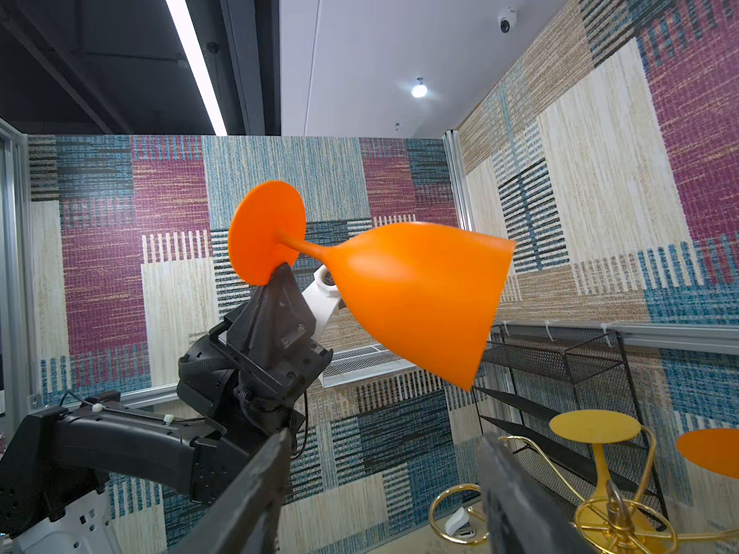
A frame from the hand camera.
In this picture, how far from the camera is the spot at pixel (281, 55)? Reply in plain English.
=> The spot at pixel (281, 55) lies at roughly 1.991m from the camera.
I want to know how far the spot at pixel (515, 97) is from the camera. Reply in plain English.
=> The distance between the lens and the spot at pixel (515, 97) is 0.673m.
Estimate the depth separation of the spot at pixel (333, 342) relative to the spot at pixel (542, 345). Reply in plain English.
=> The distance from the camera to the spot at pixel (333, 342) exceeds that to the spot at pixel (542, 345) by 0.138m.
